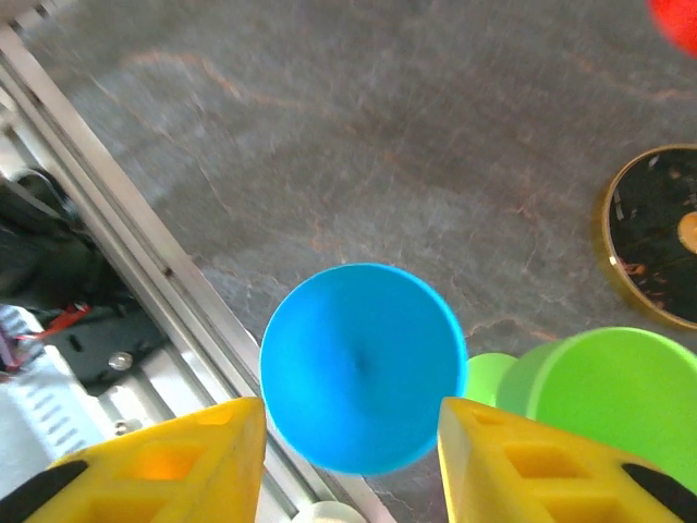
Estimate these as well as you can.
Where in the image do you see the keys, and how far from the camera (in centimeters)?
I don't see any keys in this image.
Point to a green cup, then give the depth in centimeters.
(610, 392), 21.4 centimetres
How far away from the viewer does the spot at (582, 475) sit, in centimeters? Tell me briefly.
The spot at (582, 475) sits about 6.3 centimetres away.
